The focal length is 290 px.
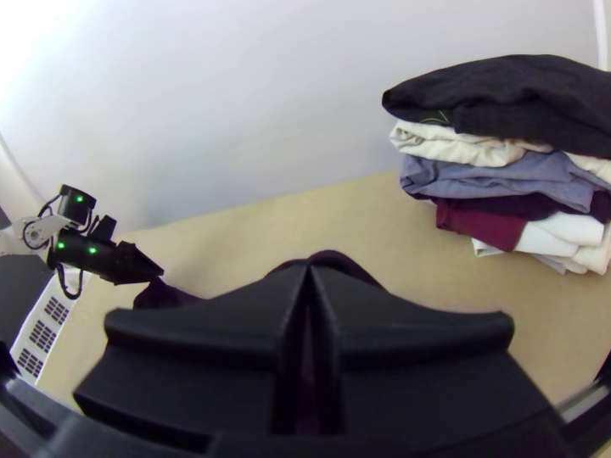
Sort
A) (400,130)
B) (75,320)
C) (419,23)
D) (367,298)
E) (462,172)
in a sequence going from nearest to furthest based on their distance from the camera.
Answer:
(367,298), (462,172), (400,130), (419,23), (75,320)

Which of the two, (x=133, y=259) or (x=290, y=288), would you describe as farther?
(x=133, y=259)

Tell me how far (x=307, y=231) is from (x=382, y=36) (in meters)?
0.382

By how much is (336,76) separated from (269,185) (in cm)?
30.4

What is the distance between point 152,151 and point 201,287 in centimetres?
40.1

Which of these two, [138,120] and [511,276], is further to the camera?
[138,120]

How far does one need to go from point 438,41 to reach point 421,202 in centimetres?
31.1

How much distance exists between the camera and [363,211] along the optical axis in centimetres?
48.1

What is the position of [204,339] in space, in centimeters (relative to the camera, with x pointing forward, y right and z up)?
(3.9, -1.5, -1.6)

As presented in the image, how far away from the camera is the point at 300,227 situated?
1.688 ft

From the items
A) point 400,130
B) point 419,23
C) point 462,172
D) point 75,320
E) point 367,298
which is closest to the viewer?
point 367,298

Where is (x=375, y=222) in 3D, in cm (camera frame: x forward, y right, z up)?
(45.0, 11.0, 0.9)

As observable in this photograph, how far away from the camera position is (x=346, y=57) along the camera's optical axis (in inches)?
18.49

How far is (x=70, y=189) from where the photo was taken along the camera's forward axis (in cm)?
35.2

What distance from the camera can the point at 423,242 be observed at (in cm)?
38.4

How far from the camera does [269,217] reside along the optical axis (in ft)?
1.880

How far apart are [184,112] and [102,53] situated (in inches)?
11.08

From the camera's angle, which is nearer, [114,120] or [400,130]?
[400,130]

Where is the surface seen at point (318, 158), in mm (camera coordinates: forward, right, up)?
(627, 29, 155)

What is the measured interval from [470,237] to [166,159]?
689mm

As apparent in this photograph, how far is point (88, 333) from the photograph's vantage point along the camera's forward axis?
51.0 centimetres

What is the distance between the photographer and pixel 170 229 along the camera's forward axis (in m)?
0.708

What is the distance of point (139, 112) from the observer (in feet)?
1.910
